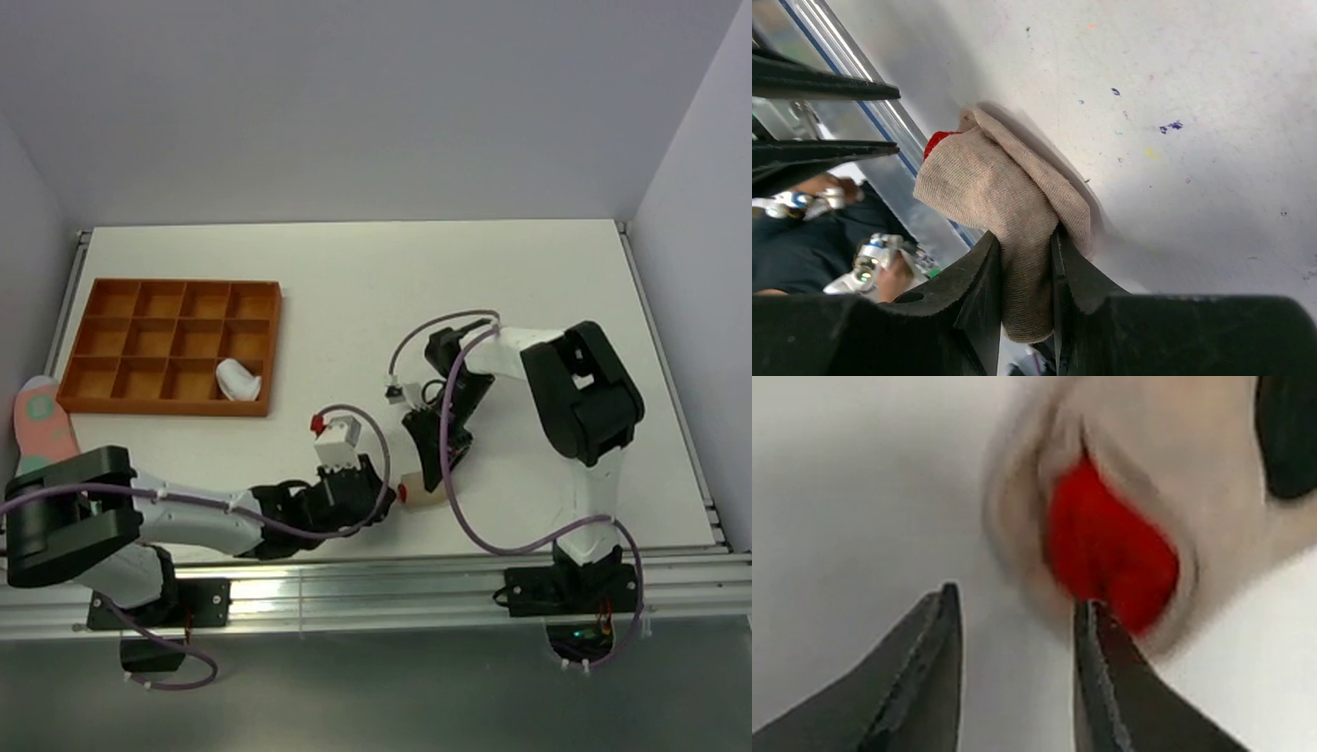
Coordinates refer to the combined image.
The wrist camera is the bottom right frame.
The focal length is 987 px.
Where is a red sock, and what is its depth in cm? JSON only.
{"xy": [1110, 540], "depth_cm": 16.1}
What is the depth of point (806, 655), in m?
0.16
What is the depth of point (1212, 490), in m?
0.17
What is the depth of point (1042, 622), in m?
0.19
